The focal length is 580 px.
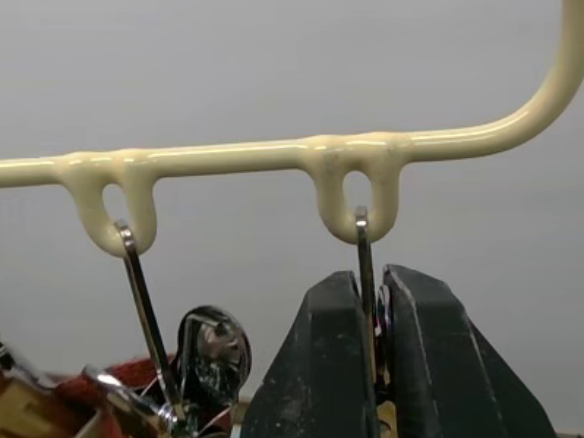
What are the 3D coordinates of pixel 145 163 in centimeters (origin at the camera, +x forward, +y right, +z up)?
(10.8, -2.7, 1.0)

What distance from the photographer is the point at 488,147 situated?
0.10 metres

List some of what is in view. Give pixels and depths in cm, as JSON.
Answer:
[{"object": "metal clip", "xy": [366, 252], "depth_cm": 10.9}]

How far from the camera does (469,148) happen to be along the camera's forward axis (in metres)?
0.10

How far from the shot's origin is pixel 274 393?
0.07m

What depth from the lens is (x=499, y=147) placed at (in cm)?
10.2

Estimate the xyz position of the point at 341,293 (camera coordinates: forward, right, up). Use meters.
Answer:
(0.087, 0.008, -0.011)

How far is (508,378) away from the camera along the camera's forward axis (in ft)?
0.23

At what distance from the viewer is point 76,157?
112 mm

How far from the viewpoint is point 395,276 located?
0.305ft

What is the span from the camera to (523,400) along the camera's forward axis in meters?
0.07
